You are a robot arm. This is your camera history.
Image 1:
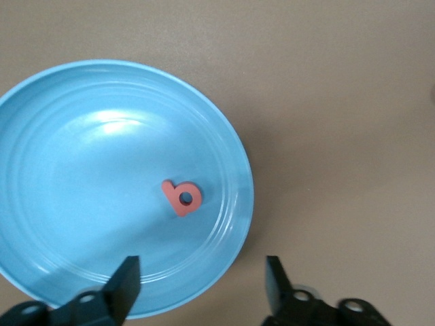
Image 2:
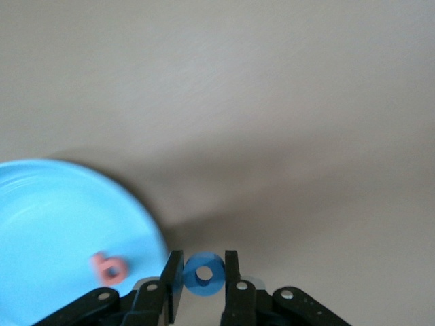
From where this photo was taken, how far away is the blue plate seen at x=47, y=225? 9.0 inches
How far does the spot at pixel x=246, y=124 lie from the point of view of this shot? 9.0 inches
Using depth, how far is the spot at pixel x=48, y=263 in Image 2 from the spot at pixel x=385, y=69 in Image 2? 13.5 inches
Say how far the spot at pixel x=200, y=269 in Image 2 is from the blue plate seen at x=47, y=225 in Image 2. 6.0 inches
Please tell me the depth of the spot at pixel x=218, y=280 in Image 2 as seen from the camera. 6.1 inches
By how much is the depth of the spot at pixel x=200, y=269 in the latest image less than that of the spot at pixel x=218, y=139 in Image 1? 1.4 inches
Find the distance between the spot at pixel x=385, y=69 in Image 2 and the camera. 8.9 inches
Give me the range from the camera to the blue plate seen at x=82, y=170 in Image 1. 7.9 inches
